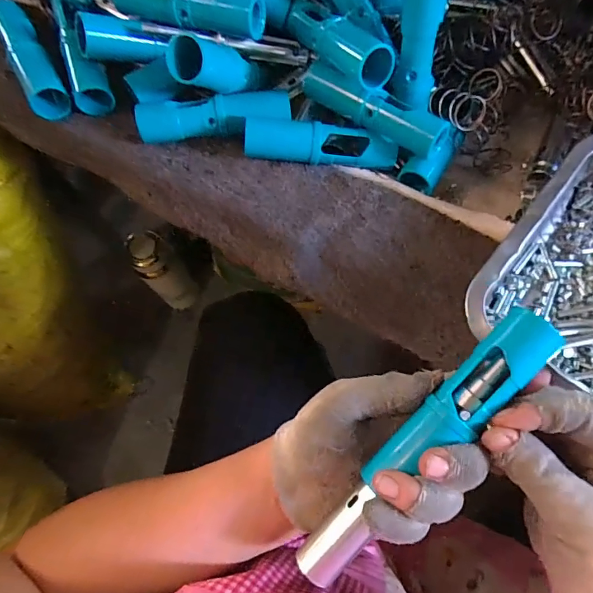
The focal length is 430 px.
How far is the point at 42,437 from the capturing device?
0.730 m

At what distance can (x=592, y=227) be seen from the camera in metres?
0.310

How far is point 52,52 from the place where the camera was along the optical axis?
0.380 meters

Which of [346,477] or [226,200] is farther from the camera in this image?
[226,200]

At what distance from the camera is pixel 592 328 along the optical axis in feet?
0.941

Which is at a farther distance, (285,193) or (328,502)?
(285,193)

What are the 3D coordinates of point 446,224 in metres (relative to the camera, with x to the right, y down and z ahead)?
(0.116, -0.055, 0.332)

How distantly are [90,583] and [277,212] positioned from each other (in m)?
0.278

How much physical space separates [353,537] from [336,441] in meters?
0.051

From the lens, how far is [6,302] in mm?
576

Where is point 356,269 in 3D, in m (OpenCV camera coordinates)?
(0.046, -0.020, 0.333)

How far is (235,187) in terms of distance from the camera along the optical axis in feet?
1.146

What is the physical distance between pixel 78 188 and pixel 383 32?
0.665 m

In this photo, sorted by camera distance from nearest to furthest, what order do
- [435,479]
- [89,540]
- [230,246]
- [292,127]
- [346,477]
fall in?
[435,479] → [346,477] → [89,540] → [292,127] → [230,246]

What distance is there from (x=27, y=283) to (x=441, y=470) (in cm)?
58.2

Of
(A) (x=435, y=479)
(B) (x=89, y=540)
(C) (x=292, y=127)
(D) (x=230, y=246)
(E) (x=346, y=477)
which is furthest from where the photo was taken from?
(D) (x=230, y=246)

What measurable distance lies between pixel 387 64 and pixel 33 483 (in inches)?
30.75

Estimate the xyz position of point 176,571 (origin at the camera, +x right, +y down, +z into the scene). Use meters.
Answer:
(-0.074, 0.170, 0.260)

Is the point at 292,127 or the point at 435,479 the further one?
the point at 292,127

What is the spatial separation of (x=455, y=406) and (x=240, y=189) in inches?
9.13

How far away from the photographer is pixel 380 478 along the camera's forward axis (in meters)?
0.200

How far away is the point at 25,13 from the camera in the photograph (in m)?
0.404

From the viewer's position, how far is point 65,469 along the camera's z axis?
77.6 cm
